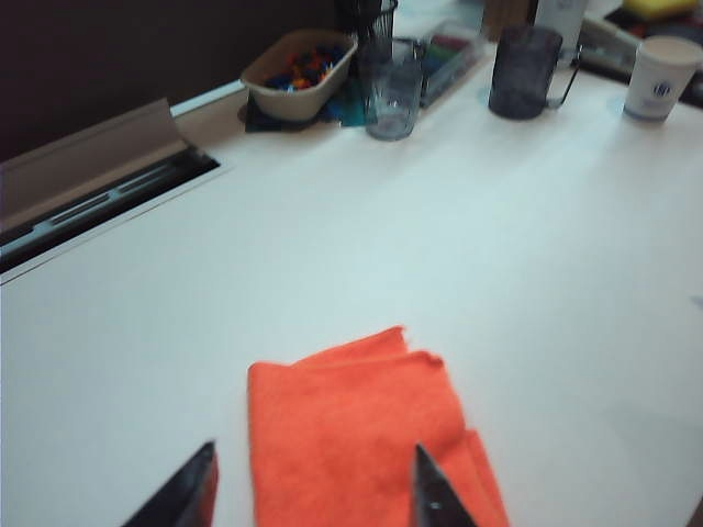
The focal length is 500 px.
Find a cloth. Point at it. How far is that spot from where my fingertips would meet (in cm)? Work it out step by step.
Where the fingertips would meet: at (312, 464), depth ≈ 9.5 cm
Cloth: at (352, 428), depth ≈ 35.1 cm
Forward = object depth − fingertip depth = 35.1 − 9.5 = 25.6 cm
Right of the fingertips ≈ 0.3 cm
Down from the fingertips ≈ 7.7 cm
Straight-line distance = √(forward² + right² + down²) = √(25.6² + 0.3² + 7.7²) = 26.7 cm
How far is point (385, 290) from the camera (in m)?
0.461
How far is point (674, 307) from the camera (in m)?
0.442
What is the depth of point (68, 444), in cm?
36.8
